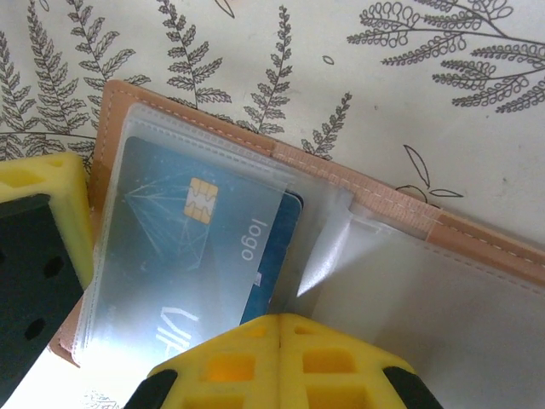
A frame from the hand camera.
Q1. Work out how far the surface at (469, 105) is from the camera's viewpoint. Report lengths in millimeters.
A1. 76mm

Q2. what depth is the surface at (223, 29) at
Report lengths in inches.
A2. 3.6in

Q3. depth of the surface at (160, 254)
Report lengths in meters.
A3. 0.105m

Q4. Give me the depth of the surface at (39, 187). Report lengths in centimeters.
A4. 8.2cm

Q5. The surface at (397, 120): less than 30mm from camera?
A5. No

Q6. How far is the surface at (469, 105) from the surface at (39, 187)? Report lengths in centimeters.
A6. 10.5cm

